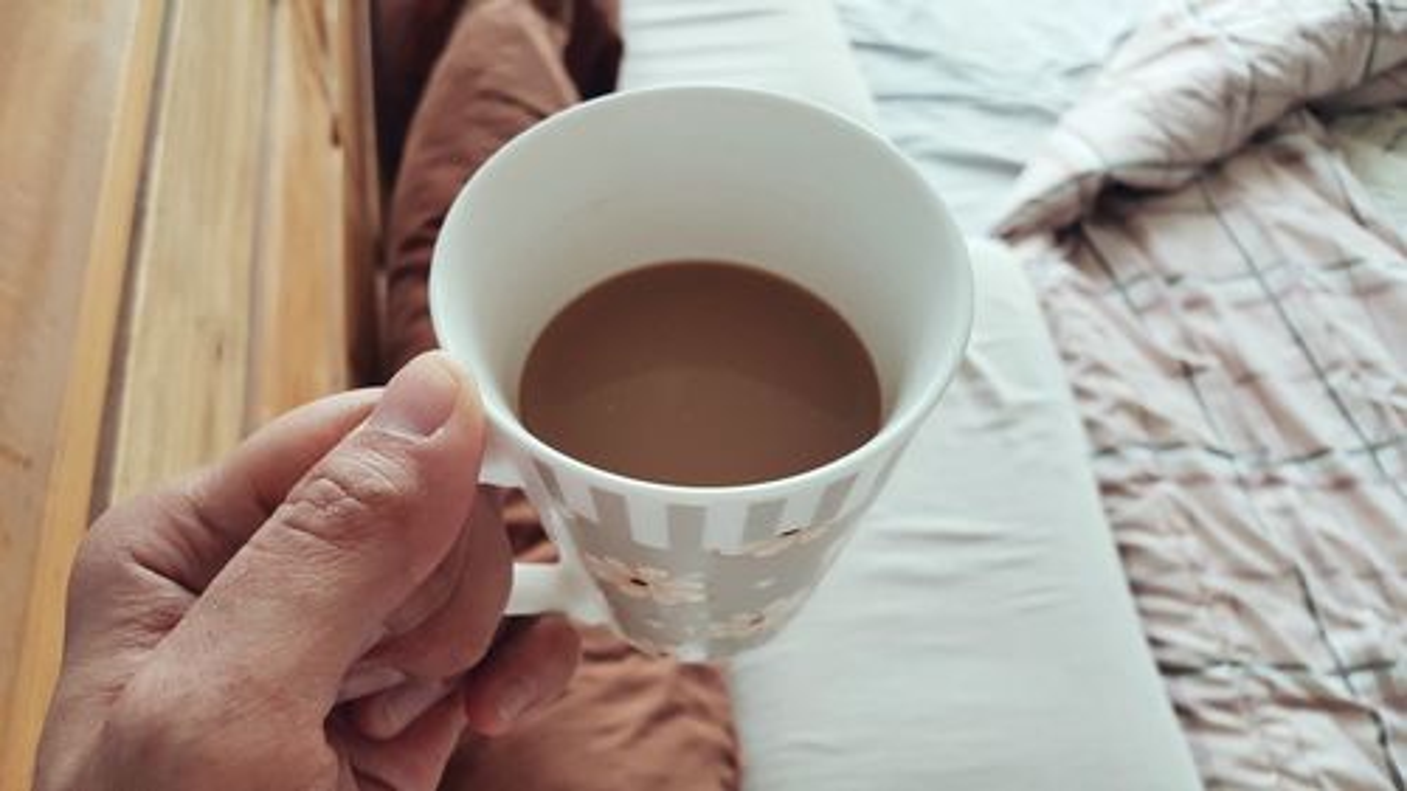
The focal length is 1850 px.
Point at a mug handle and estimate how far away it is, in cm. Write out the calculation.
Position in the image: (541, 575)
Endpoints: (485, 443), (581, 623)
Span in the image = √((581 − 485)² + (623 − 443)²) = 204 px
Actual span ≈ 3.9 cm
Distance = focal length × actual span ÷ span in the image = 1850 × 3.9 ÷ 204 = 35.4 cm
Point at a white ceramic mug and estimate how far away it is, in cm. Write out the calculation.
Position in the image: (696, 212)
Endpoints: (657, 651), (730, 88)
Span in the image = √((730 − 657)² + (651 − 88)²) = 568 px
Actual span ≈ 10.0 cm
Distance = focal length × actual span ÷ span in the image = 1850 × 10.0 ÷ 568 = 32.6 cm
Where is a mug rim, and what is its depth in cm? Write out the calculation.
Position in the image: (727, 491)
Endpoints: (429, 288), (969, 316)
Span in the image = √((969 − 429)² + (316 − 288)²) = 541 px
Actual span ≈ 8.4 cm
Distance = focal length × actual span ÷ span in the image = 1850 × 8.4 ÷ 541 = 28.7 cm
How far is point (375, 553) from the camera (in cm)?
30.4
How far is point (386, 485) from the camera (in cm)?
30.2
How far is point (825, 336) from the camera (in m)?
0.357
